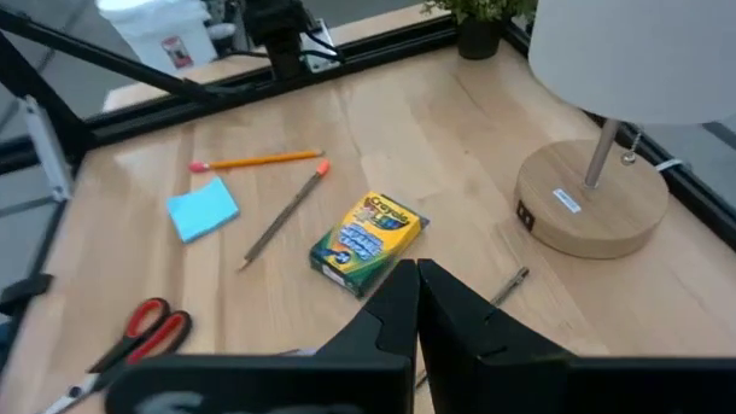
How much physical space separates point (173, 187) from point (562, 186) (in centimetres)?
49.5

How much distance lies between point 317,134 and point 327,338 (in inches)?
12.06

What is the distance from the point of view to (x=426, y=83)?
607 mm

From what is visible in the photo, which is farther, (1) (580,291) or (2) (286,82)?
(2) (286,82)

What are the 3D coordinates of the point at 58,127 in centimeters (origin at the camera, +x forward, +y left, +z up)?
(59.7, 46.9, 12.1)

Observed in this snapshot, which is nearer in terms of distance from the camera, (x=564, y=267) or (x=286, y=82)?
(x=564, y=267)

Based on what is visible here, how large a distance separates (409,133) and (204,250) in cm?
30.2

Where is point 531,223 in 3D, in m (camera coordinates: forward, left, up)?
(0.393, -0.166, -0.017)

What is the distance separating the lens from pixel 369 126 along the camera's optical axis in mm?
563

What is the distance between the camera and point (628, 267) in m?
0.362

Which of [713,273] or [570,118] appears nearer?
[713,273]

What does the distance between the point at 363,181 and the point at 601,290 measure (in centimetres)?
28.3

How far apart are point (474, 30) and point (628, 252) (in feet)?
1.272

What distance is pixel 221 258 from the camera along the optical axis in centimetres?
45.3

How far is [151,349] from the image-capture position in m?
0.389

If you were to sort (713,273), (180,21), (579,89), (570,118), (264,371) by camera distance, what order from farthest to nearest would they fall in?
1. (180,21)
2. (570,118)
3. (713,273)
4. (579,89)
5. (264,371)

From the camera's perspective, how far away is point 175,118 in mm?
644

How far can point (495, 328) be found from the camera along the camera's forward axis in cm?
6.6

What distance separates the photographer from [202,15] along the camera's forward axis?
2.037 meters

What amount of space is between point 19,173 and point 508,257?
75.8cm

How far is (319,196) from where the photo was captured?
0.491m

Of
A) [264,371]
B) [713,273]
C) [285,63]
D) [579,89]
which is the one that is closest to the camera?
[264,371]

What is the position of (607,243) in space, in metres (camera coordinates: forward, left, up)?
(0.352, -0.219, -0.033)
